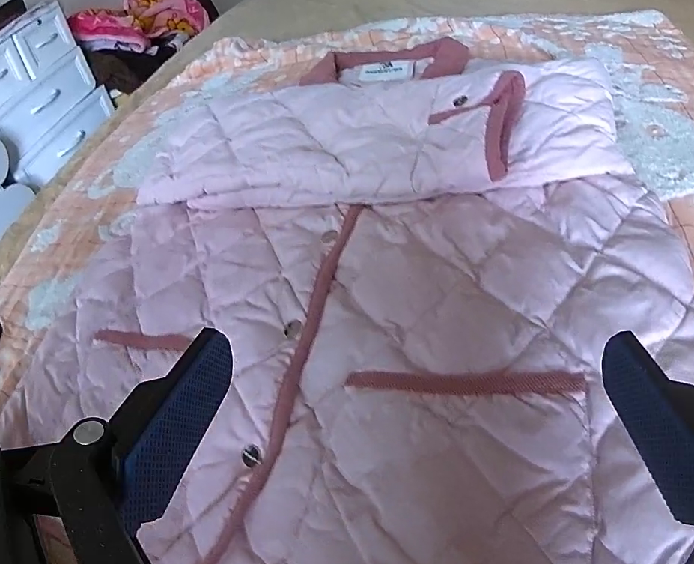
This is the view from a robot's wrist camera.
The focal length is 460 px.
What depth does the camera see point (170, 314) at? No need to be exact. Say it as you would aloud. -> thirty-seven centimetres
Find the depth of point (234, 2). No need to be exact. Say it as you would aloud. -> two hundred ninety-one centimetres
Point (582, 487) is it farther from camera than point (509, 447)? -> no
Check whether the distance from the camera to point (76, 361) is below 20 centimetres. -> no
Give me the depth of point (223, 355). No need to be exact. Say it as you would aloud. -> eleven centimetres
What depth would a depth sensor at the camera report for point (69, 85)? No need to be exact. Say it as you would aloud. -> one hundred forty centimetres
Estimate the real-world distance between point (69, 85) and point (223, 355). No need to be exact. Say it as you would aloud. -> one hundred eighty-one centimetres
